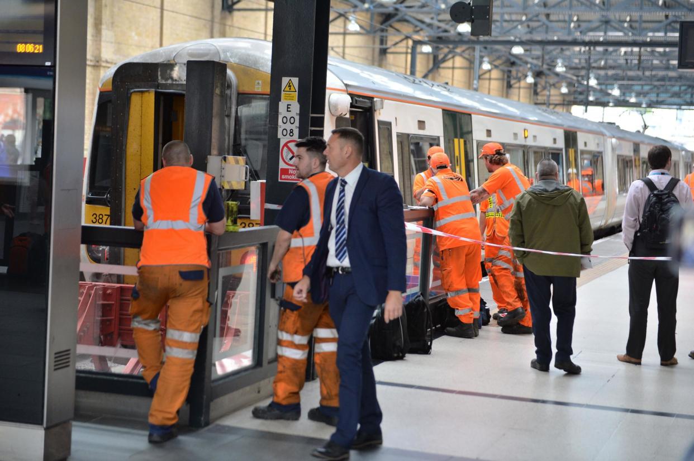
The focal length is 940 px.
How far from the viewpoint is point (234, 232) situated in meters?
5.84

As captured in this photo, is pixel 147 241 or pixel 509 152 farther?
pixel 509 152

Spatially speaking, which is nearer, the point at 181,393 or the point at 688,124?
the point at 181,393

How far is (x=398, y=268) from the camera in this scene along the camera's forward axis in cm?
504

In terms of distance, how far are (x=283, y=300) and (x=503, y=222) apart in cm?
449

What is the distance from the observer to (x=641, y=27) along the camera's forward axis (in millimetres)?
29688

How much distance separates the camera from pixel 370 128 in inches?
435

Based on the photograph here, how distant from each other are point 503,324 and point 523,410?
10.4 feet

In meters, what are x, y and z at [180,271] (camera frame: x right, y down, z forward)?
(-0.94, 0.23, 5.32)

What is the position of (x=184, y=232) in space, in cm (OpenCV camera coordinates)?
(-93, 1, 538)

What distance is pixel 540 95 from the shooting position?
59.6m

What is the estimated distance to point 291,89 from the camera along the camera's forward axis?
6930 mm

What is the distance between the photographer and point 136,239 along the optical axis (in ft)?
18.5

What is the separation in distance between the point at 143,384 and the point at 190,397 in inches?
12.0

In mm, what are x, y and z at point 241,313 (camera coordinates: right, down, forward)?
(-697, 548, 6203)

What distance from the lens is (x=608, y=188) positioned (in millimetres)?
25031

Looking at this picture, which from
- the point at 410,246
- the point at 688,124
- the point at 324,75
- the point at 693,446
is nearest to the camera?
the point at 693,446

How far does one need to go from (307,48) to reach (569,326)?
305cm

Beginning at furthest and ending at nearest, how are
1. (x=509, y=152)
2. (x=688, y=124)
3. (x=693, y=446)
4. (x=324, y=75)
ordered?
(x=688, y=124) → (x=509, y=152) → (x=324, y=75) → (x=693, y=446)

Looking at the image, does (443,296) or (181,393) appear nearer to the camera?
(181,393)

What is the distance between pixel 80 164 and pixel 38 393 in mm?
1200

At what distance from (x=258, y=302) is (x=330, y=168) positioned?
1.35m

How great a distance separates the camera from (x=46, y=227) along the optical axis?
188 inches
